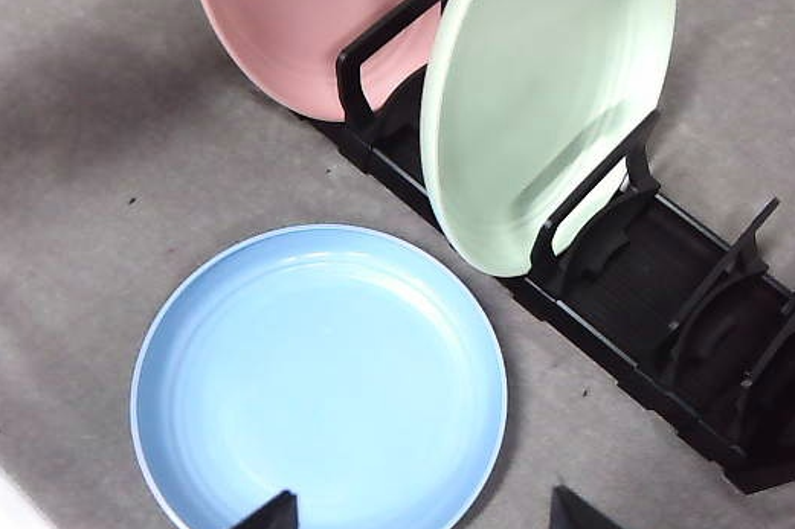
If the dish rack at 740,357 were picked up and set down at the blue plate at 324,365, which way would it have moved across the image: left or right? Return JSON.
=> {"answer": "left"}
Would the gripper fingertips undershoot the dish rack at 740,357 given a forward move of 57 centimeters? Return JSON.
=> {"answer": false}
